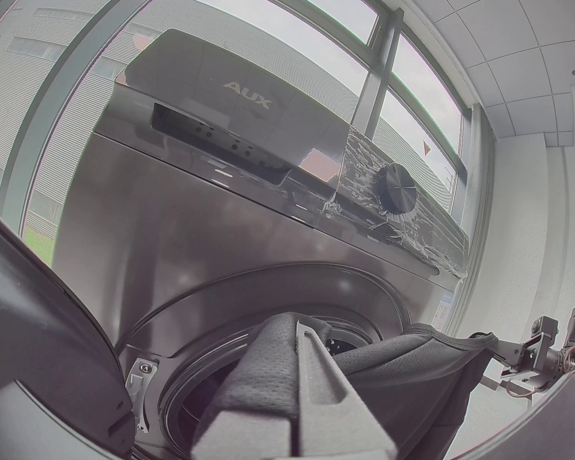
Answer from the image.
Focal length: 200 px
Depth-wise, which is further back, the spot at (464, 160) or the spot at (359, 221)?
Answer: The spot at (464, 160)
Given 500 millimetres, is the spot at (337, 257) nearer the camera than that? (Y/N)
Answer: Y
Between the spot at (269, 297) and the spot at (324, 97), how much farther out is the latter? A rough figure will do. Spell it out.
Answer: Eight hundred twenty-nine millimetres
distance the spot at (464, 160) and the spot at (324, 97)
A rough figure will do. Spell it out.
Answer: One thousand nine hundred nine millimetres
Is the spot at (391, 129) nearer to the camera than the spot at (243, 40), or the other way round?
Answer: The spot at (243, 40)
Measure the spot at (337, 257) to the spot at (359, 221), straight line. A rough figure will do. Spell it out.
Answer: Forty-four millimetres
